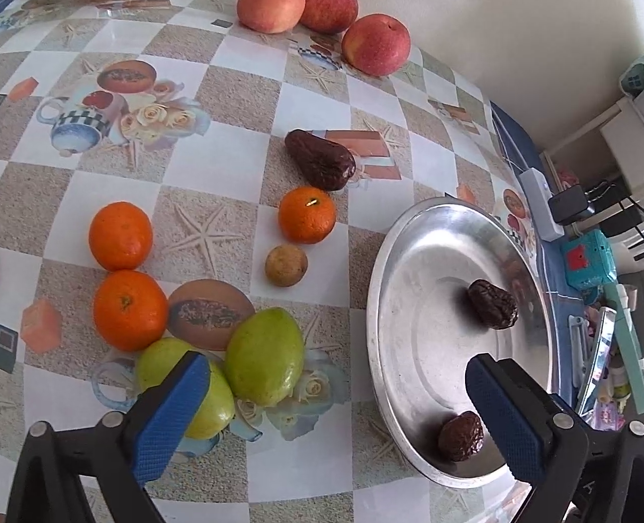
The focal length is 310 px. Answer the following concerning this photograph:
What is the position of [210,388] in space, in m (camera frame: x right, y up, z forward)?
(-0.048, -0.054, 0.119)

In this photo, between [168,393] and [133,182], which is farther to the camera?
[133,182]

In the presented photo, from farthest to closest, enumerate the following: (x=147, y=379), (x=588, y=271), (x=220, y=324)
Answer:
(x=588, y=271) → (x=220, y=324) → (x=147, y=379)

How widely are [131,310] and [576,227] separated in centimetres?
70.2

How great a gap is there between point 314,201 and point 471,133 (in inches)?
12.89

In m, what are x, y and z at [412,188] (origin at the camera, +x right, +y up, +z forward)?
(0.080, 0.064, 0.261)

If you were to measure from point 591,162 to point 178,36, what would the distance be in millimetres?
858

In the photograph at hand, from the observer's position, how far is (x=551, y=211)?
1.192 ft

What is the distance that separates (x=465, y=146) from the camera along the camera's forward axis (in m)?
0.324

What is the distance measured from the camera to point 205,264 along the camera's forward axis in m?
0.168

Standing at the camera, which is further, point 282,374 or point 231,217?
point 231,217

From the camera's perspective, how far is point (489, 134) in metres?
0.405

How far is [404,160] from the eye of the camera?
266 mm

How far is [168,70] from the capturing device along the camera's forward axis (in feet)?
0.632

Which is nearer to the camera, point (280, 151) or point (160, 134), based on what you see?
point (160, 134)

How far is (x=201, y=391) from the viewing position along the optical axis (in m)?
0.098

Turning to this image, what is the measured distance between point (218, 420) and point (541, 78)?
68.2cm

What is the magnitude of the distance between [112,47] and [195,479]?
12.97 inches

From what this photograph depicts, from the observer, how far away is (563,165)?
0.545 m

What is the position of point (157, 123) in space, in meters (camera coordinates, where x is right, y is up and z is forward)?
(-0.116, 0.096, 0.179)

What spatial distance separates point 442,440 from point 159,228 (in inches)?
9.00

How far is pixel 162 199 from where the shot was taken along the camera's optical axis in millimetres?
168

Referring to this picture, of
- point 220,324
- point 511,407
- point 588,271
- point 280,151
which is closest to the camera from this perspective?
point 511,407
